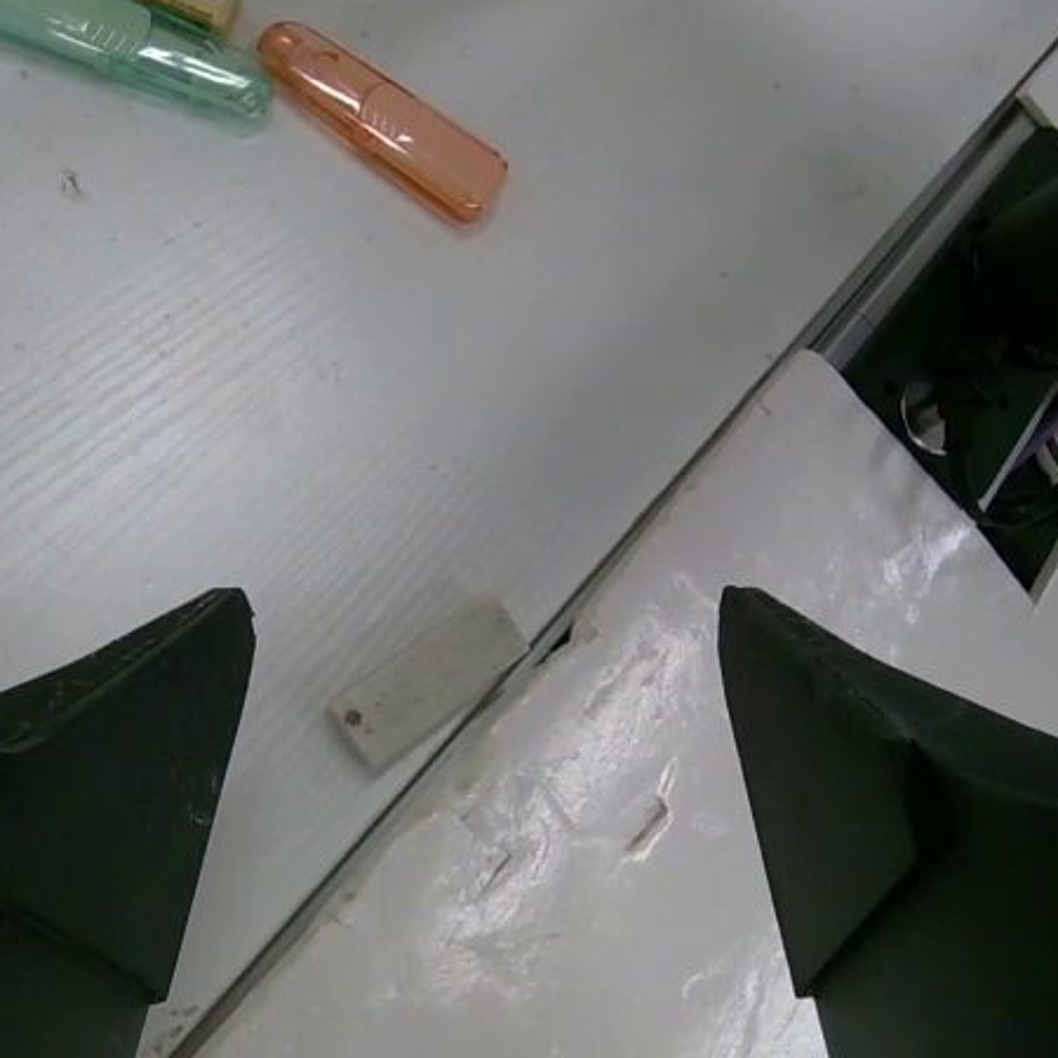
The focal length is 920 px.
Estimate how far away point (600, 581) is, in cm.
28.5
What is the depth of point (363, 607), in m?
0.252
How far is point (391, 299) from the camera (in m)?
0.279
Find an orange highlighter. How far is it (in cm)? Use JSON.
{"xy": [400, 130], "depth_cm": 28.2}
